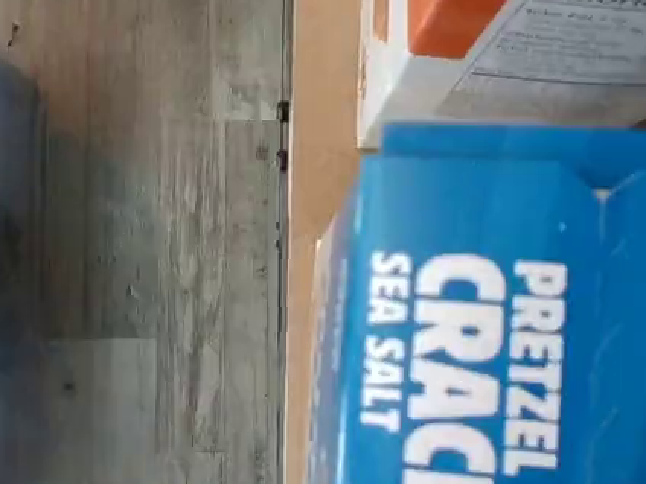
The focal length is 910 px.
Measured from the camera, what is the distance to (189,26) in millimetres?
1033

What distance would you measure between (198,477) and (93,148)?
37.9 cm

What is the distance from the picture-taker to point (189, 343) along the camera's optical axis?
101.5 centimetres

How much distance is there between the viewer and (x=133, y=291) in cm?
101.6

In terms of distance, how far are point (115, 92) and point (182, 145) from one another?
95mm

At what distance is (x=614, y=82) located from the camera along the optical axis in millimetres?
203

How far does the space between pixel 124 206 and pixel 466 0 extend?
0.898m

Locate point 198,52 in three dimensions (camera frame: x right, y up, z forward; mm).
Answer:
(-140, 214, 1032)

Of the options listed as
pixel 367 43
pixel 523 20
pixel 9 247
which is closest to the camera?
pixel 523 20

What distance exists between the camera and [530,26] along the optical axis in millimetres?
166

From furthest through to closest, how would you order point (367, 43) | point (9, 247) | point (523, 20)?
1. point (9, 247)
2. point (367, 43)
3. point (523, 20)

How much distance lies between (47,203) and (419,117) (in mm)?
828

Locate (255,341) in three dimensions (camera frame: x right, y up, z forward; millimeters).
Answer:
(-75, -110, 1018)

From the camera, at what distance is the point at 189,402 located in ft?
3.319

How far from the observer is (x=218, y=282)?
1.020m

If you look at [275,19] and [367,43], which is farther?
[275,19]

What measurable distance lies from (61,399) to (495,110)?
0.859 m

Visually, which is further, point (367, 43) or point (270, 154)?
point (270, 154)

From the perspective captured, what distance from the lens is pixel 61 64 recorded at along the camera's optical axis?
1.024 m

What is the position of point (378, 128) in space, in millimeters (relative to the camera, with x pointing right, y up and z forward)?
(17, 35, 281)

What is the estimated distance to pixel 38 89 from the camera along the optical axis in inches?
40.21

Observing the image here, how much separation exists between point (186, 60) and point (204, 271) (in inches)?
9.41

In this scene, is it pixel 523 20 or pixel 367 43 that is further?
pixel 367 43
